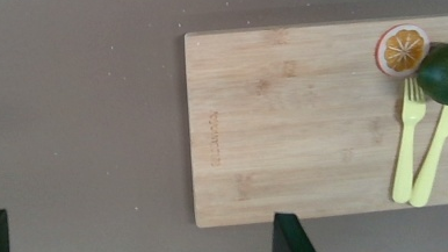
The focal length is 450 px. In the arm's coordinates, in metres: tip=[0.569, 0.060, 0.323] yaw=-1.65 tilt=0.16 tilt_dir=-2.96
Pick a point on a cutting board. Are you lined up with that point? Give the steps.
Cutting board: pixel (294, 107)
Spot straight below the gripper: (148, 33)
Gap right in the image ≈ 0.158 m
Gap up in the image ≈ -0.084 m
Image right, in the arm's axes = (cos(yaw), sin(yaw)) = (cos(-1.65), sin(-1.65)) = (-0.079, -0.997)
Image up, in the arm's axes = (-sin(yaw), cos(yaw)) = (0.997, -0.079)
Move = gap right × image right + gap up × image up = 0.158 × (-0.079, -0.997) + (-0.084) × (0.997, -0.079) = (-0.096, -0.151) m
New position = tip + move = (0.569, 0.060) + (-0.096, -0.151) = (0.473, -0.091) m
Length of the move = √((-0.096)² + (-0.151)²) = 0.179 m
Lined up (within 0.02 m)? 0.179 ≥ 0.02, so no
